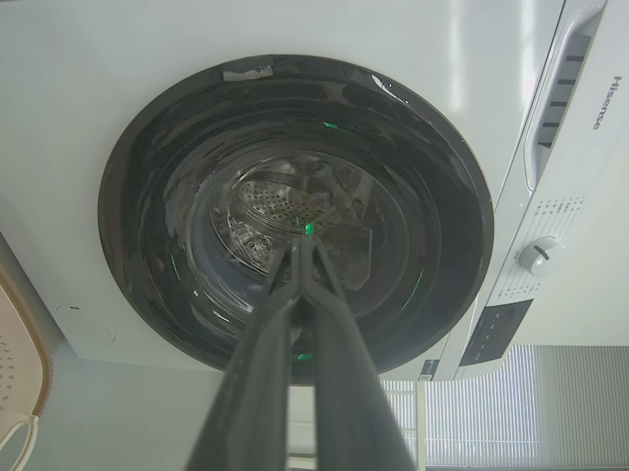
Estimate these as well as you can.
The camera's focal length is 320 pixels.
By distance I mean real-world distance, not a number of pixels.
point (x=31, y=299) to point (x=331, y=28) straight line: 65.1 centimeters
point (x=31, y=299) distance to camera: 54.3 centimeters
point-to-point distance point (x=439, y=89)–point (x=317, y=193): 19.3 centimeters
